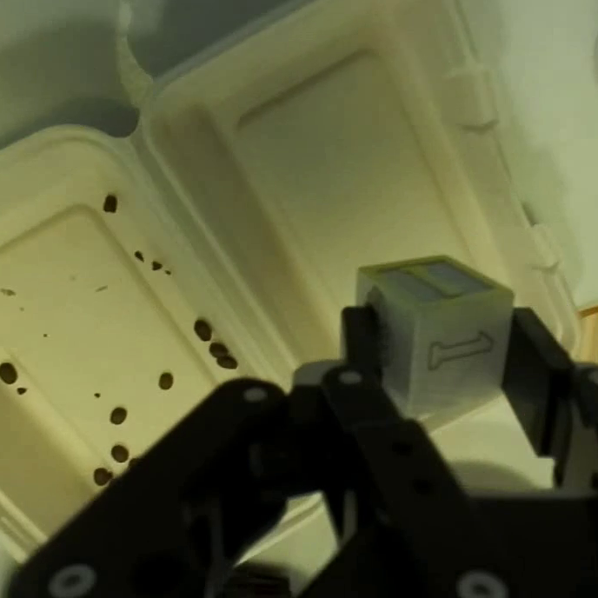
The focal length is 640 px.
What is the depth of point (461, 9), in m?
0.27
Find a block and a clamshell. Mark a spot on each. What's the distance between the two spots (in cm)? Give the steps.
Block: at (442, 333), depth ~ 15.6 cm
Clamshell: at (194, 251), depth ~ 28.6 cm
Offset in the image plane ~ 9.1 cm
Depth offset = 28.6 - 15.6 = 13.0 cm
Distance = sqrt(offset in the image plane**2 + depth offset**2) = sqrt(9.1**2 + 13.0**2) = 15.9 cm
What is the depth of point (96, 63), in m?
0.29
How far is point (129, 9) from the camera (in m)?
0.28
